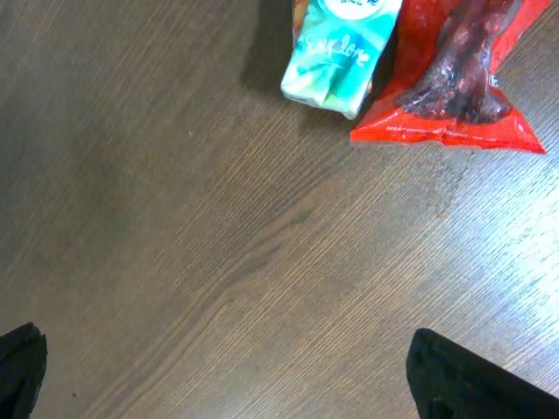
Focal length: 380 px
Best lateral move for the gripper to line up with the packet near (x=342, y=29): right.
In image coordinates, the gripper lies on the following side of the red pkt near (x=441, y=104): left.
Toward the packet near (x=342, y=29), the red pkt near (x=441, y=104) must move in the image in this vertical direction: up.
